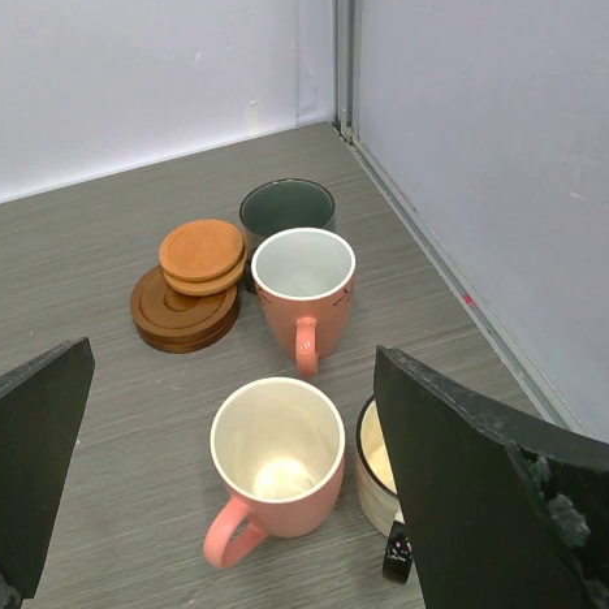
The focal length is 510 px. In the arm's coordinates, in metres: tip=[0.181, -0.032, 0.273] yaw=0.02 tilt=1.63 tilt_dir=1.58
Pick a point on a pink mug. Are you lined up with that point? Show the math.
Pink mug: pixel (279, 430)
Where the gripper would land if lowered vertically: (301, 590)
Offset right in the picture ≈ -0.004 m
Offset up in the picture ≈ 0.088 m
Picture right, in the arm's axes = (cos(yaw), sin(yaw)) = (cos(0.02), sin(0.02)) = (1.000, 0.020)
Picture up, in the arm's axes = (-sin(yaw), cos(yaw)) = (-0.020, 1.000)
Move = offset right * picture right + offset up * picture up = -0.004 * (1.000, 0.020) + 0.088 * (-0.020, 1.000) = (-0.006, 0.088) m
New position = tip + move = (0.181, -0.032) + (-0.006, 0.088) = (0.175, 0.056) m
Length of the move = sqrt((-0.006)^2 + 0.088^2) = 0.088 m
Lined up (within 0.02 m)? 0.088 >= 0.02, so no
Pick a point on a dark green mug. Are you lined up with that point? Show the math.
Dark green mug: pixel (281, 204)
Where the gripper would land if lowered vertically: (301, 590)
Offset right in the picture ≈ 0.011 m (as if seen from straight overhead; perspective puts the point's pixel left of the landing spot)
Offset up in the picture ≈ 0.325 m
Picture right, in the arm's axes = (cos(yaw), sin(yaw)) = (cos(0.02), sin(0.02)) = (1.000, 0.020)
Picture up, in the arm's axes = (-sin(yaw), cos(yaw)) = (-0.020, 1.000)
Move = offset right * picture right + offset up * picture up = 0.011 * (1.000, 0.020) + 0.325 * (-0.020, 1.000) = (0.004, 0.325) m
New position = tip + move = (0.181, -0.032) + (0.004, 0.325) = (0.185, 0.293) m
Length of the move = sqrt(0.004^2 + 0.325^2) = 0.325 m
Lined up (within 0.02 m)? 0.325 >= 0.02, so no
